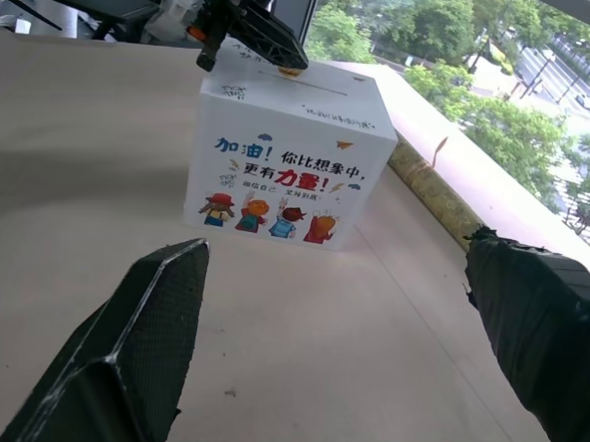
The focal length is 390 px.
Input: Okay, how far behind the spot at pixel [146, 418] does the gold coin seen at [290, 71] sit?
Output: 0.312 m
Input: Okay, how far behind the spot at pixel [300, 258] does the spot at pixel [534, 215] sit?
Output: 0.161 m
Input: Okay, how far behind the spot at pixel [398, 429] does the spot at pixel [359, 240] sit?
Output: 0.149 m
